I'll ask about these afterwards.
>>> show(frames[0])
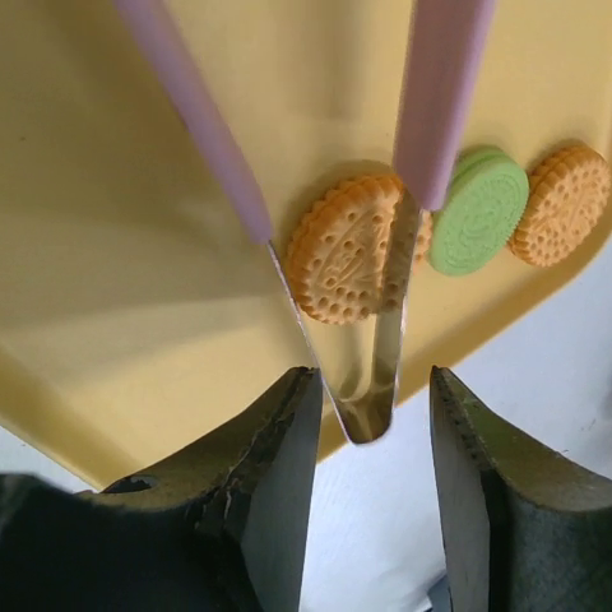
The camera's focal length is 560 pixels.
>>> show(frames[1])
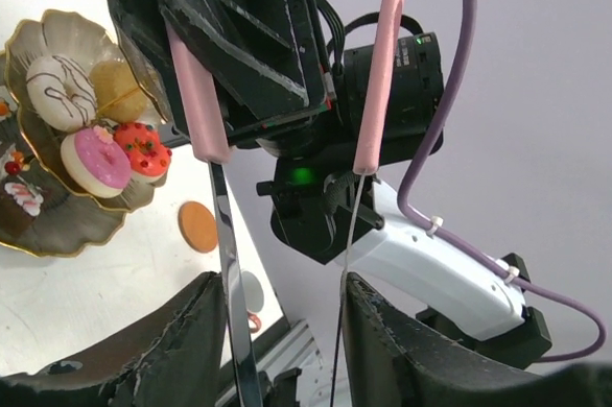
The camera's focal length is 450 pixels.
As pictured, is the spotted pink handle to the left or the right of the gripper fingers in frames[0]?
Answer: right
